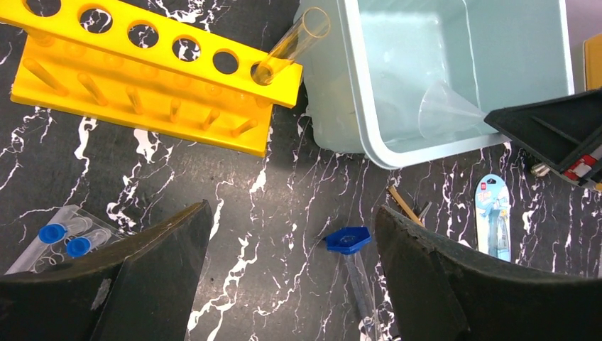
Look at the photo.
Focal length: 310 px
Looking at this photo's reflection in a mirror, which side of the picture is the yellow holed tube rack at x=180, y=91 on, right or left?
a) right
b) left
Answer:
a
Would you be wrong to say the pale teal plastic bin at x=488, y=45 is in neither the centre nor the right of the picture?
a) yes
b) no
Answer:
a
